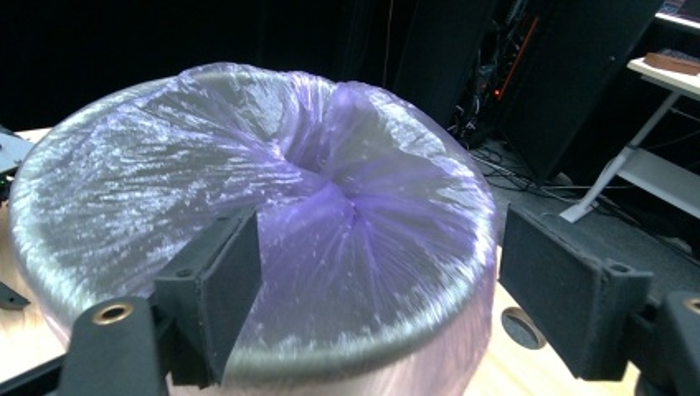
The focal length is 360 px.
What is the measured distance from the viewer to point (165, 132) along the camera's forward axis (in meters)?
0.183

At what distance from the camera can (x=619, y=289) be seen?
2.52 inches

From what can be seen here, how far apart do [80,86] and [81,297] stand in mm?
1329

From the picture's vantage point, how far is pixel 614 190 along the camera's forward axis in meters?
1.739

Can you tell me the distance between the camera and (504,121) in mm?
1956

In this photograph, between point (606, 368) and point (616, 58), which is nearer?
point (606, 368)

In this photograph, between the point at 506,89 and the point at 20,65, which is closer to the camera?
the point at 20,65

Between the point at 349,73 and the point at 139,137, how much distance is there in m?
1.478

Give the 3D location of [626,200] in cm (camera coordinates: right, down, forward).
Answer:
(135.0, 1.2, 173.4)

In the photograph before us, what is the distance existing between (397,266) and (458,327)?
0.033 m

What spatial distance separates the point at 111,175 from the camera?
0.506 feet

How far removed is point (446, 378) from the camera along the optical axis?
0.453 ft

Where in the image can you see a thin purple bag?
(331, 205)

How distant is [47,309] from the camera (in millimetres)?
112

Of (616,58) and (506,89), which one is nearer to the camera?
(616,58)

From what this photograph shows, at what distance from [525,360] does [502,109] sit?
1.837m

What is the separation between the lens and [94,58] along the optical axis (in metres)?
1.095

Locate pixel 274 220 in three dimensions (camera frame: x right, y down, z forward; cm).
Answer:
(-3.2, 1.0, 15.6)
